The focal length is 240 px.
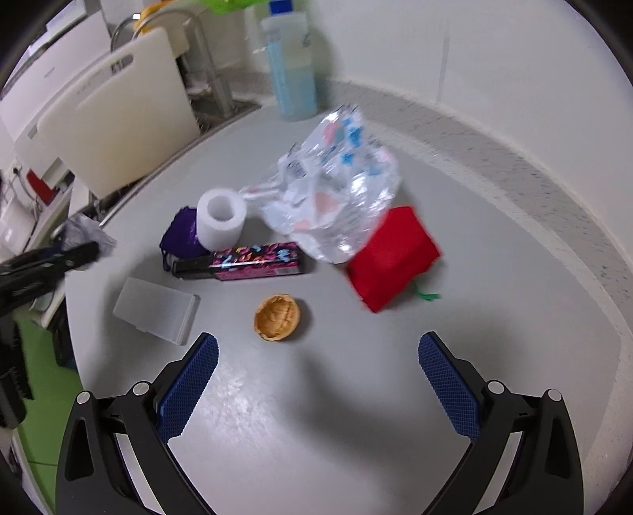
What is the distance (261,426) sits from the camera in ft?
0.491

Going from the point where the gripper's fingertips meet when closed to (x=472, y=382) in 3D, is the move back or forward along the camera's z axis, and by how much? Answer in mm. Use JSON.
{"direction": "back", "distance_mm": 62}

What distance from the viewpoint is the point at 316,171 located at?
0.544ft

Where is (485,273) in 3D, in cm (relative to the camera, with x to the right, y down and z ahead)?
(15.5, 0.4, 18.7)

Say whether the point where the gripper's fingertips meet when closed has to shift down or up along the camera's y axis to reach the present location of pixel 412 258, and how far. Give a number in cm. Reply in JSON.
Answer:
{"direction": "up", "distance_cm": 4.3}

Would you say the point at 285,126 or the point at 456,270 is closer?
the point at 456,270

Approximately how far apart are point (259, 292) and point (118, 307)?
183 millimetres

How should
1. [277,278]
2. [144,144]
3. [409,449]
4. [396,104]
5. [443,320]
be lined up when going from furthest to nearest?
[144,144] > [396,104] > [277,278] > [443,320] > [409,449]

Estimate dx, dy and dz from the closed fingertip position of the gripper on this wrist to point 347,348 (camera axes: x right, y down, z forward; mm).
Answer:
(20, 22, 44)

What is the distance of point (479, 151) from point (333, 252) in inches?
9.16

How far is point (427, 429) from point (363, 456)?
50 mm

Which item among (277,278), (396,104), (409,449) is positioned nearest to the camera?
(409,449)

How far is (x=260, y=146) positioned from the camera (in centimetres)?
31.0

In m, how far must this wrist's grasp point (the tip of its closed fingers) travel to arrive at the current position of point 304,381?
0.059

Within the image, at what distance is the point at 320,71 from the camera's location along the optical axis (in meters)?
0.300

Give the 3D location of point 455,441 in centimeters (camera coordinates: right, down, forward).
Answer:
(10.3, 12.9, 12.6)

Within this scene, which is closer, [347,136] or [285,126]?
[347,136]

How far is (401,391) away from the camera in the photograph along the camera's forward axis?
0.153 meters

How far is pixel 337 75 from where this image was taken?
29.0 cm

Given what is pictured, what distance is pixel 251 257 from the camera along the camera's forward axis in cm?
19.4

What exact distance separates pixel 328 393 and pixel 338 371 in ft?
0.060

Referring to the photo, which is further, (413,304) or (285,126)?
(285,126)

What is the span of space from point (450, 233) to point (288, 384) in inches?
7.75

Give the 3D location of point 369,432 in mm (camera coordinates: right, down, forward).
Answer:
(36, 115, 141)

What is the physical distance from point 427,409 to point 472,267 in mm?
130

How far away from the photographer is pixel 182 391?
0.229ft

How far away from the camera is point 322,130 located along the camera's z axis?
0.626ft
